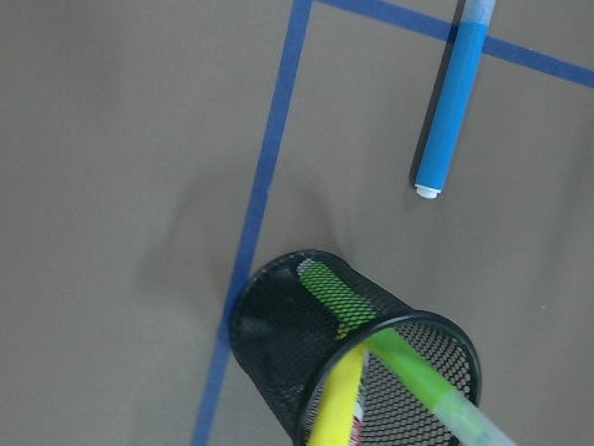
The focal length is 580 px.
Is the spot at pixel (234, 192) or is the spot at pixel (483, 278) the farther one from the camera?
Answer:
spot at pixel (483, 278)
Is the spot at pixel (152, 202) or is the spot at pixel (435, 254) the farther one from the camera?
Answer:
spot at pixel (435, 254)
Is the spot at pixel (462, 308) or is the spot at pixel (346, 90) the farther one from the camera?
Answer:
spot at pixel (462, 308)
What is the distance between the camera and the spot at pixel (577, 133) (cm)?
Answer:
37.9
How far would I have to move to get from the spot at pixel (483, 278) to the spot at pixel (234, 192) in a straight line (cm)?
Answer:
18.1
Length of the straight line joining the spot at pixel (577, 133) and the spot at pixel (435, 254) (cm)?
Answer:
12.6
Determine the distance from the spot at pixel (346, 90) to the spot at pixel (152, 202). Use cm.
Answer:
11.6
